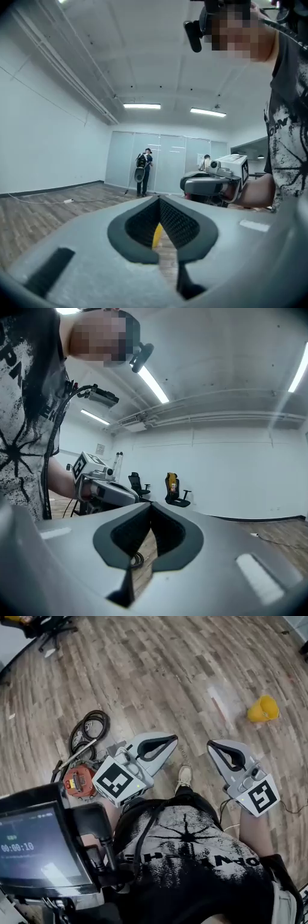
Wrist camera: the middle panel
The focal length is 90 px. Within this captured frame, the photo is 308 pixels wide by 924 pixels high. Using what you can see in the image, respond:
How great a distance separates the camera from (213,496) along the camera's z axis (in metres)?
2.252

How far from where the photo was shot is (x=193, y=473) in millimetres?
2657

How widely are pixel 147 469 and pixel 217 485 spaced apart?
8.132 feet

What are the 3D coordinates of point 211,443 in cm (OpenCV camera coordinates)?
(177.1, -57.0, 250.8)

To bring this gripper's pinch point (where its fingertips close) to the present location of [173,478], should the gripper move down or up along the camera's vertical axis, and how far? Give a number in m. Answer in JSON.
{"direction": "down", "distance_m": 0.445}

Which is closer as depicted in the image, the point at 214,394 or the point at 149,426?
the point at 214,394

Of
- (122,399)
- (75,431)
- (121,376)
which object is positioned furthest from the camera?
(75,431)

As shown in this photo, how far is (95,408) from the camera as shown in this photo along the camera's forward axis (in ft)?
10.111

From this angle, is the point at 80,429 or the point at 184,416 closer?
the point at 184,416

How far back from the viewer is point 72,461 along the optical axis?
358.6 centimetres

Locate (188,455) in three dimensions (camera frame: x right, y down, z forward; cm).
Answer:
(111.5, -19.9, 282.8)

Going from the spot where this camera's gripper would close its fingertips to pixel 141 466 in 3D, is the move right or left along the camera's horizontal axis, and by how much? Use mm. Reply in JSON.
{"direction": "left", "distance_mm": 504}

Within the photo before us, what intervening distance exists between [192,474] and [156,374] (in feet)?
10.336

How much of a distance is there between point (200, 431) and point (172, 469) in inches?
63.11

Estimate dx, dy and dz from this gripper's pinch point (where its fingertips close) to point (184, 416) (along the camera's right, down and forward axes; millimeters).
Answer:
(928, -1381, 2326)

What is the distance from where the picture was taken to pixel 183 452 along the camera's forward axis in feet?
9.665

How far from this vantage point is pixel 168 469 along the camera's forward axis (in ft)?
10.246

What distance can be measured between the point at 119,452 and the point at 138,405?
102.28 inches

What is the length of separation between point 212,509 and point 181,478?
131.2 centimetres

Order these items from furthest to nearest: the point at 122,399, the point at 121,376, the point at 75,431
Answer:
the point at 75,431 → the point at 122,399 → the point at 121,376

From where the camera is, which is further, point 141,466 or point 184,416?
point 141,466

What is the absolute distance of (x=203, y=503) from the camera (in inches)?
92.78

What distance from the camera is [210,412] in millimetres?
2105

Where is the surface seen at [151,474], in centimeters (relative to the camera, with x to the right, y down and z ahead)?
(-7.9, 46.9, 343.6)

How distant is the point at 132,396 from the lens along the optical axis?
8.676ft

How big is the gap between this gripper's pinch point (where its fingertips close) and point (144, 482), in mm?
3546

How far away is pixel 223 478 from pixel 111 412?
476.5cm
